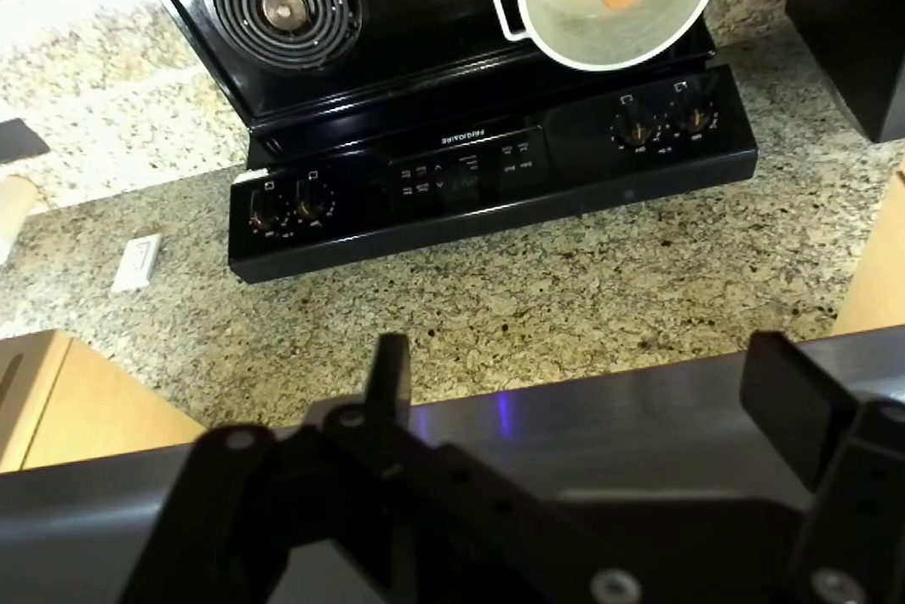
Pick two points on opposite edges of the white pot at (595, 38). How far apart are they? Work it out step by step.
Physical span ≈ 24.7 cm
Edge pixels: (502, 31), (685, 31)
Span in pixels = 685 - 502 = 183 px
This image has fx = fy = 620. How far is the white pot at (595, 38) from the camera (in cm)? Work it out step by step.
Distance = focal length * physical span / span in pixels = 620 * 24.7 / 183 = 83.7 cm
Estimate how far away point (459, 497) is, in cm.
8.7
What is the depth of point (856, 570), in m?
0.07
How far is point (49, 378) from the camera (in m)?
0.59
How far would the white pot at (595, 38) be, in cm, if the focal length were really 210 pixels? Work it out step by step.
Distance = focal length * physical span / span in pixels = 210 * 24.7 / 183 = 28.3 cm
